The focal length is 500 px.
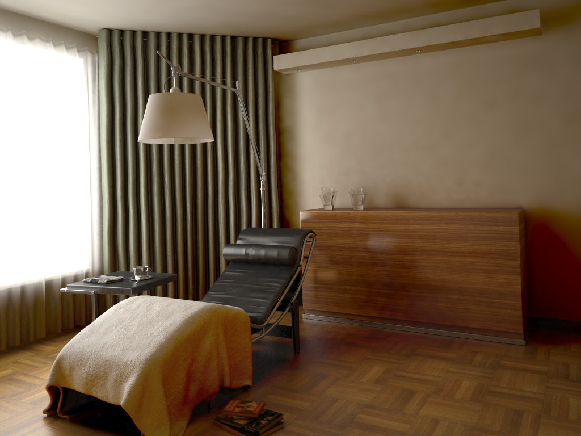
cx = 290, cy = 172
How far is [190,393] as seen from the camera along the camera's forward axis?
8.03 ft

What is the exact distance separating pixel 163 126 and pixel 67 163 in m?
1.57

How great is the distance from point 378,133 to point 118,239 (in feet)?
7.82

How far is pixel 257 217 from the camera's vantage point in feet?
14.8

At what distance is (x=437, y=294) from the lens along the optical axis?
143 inches

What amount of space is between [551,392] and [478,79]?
89.7 inches

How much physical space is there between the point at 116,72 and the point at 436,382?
11.0 feet

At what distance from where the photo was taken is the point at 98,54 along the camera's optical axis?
14.4 feet

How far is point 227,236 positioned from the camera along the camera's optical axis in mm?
4557

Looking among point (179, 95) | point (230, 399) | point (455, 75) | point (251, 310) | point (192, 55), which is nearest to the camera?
point (230, 399)

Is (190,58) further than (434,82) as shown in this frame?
Yes

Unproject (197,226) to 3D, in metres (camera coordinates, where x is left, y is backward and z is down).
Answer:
(0.83, -4.45, 0.47)

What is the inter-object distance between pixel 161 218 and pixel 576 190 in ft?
10.6

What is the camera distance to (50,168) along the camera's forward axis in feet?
12.7

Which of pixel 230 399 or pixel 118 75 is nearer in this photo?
pixel 230 399

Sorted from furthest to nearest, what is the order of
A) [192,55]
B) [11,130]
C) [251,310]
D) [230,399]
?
[192,55] > [11,130] > [251,310] > [230,399]

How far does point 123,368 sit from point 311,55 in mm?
2996

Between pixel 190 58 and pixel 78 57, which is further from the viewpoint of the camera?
pixel 190 58

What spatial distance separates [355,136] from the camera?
442 cm

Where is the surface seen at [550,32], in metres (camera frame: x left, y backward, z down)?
(-1.90, -3.67, -1.03)

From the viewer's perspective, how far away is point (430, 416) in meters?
2.40

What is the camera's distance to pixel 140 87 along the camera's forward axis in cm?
426

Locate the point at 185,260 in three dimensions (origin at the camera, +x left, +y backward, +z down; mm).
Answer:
(929, -4446, 780)
